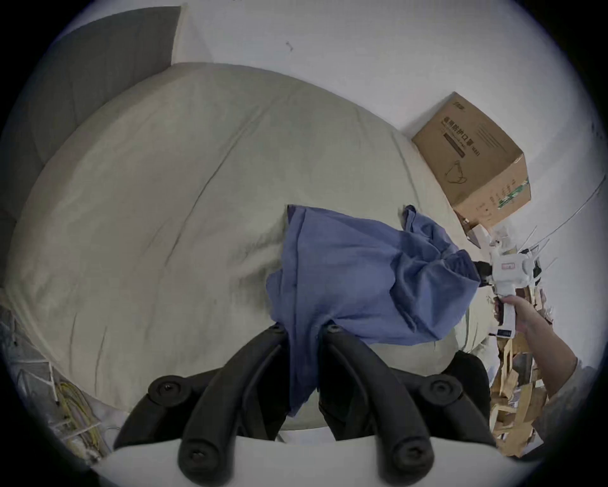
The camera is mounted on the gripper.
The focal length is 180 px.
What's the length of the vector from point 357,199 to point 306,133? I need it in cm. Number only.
21.1
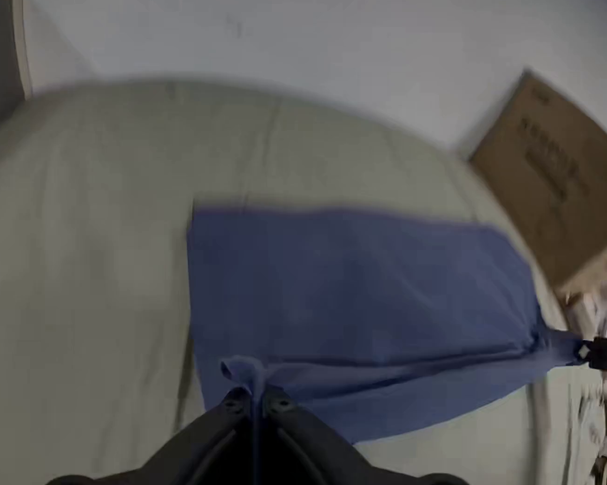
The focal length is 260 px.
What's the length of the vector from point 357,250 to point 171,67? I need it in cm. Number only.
64.1
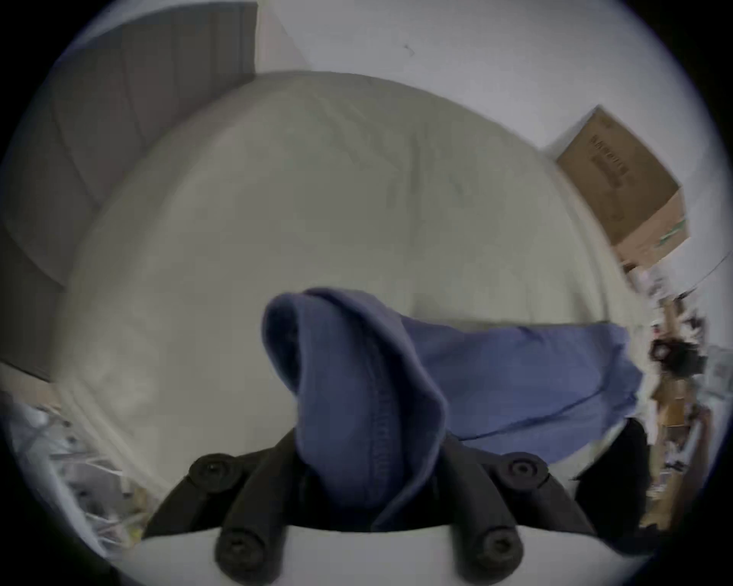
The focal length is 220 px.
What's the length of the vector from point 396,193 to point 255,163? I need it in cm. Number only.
18.8
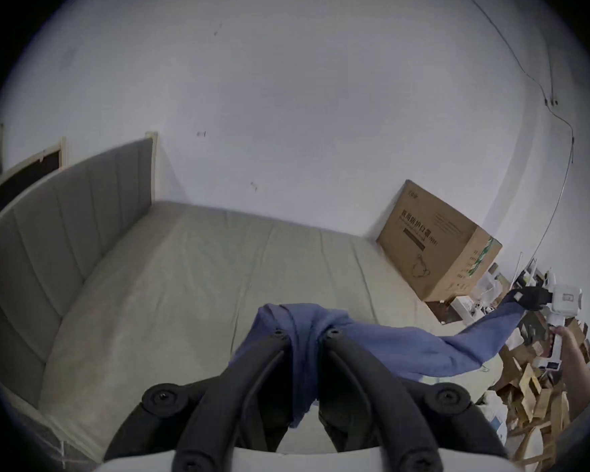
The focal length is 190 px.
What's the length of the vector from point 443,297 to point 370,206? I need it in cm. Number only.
73.8
